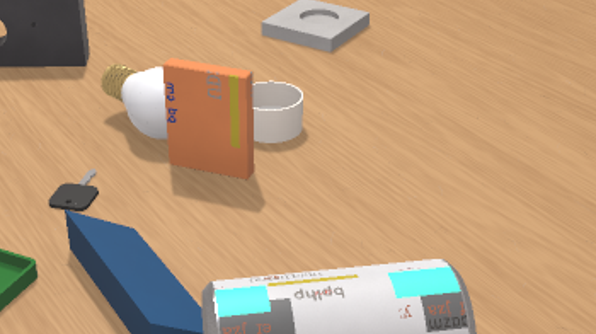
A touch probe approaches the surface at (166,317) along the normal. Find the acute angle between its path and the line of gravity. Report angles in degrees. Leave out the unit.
34
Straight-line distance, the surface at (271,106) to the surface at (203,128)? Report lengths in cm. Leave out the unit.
10.1
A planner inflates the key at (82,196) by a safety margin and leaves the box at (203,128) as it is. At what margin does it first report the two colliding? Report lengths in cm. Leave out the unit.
5.0
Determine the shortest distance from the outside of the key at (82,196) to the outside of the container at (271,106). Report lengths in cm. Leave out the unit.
11.2
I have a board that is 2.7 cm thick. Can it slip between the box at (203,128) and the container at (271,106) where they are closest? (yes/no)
yes
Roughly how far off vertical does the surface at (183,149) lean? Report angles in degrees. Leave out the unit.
0
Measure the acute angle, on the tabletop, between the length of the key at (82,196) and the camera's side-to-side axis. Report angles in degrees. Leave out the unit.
78
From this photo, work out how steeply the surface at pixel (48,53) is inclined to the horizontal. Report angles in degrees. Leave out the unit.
90
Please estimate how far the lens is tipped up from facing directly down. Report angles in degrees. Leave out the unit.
59
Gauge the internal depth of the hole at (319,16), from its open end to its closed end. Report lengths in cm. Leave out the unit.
0.5
